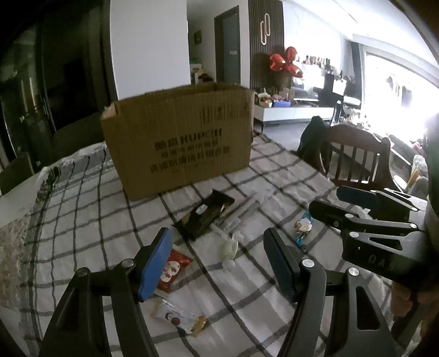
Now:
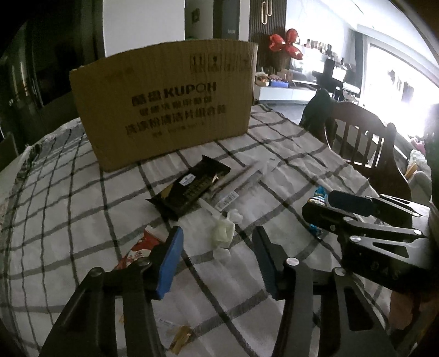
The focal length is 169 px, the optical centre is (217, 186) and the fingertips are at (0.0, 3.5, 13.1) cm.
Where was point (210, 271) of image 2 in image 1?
[220, 276]
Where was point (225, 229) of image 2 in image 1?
[231, 246]
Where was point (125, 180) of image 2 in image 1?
[149, 208]
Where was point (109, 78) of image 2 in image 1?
[136, 127]
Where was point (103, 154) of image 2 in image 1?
[129, 187]
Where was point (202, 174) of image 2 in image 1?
[212, 205]
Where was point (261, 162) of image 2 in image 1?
[259, 193]
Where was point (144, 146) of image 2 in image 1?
[164, 180]
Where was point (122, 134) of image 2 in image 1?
[146, 172]
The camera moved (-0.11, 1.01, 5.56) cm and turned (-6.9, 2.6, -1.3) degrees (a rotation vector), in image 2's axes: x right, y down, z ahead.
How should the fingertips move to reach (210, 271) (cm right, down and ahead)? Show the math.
Match in image 1: (220, 276)
Lens distortion: too large to triangulate
Depth ≈ 12.5 cm
Right of the camera ≈ -0.6 cm
Down from the camera ≈ 6.9 cm
Offset = (right, down, depth) − fingertips = (-0.6, 6.9, 12.5) − (0.0, 3.5, 13.1) = (-0.6, 3.4, -0.6) cm
Between the fingers? no
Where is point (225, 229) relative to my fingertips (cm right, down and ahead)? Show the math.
Match in image 1: (231, 246)
Lens distortion: small
Corrected for the turn = (231, 246) rotated by (6.9, -2.6, 1.3) degrees = (222, 224)
Disparity in y = 224 − 229 = -5 px, too small to triangulate
Depth ≈ 14.7 cm
Right of the camera = (x − centre x) × depth ÷ focal length = (225 − 217) × 14.7 ÷ 169 = 0.7 cm
Down from the camera = (y − centre y) × depth ÷ focal length = (229 − 186) × 14.7 ÷ 169 = 3.7 cm
Offset = (right, down, depth) − fingertips = (0.7, 3.7, 14.7) − (0.0, 3.5, 13.1) = (0.7, 0.2, 1.6) cm
Between the fingers? maybe
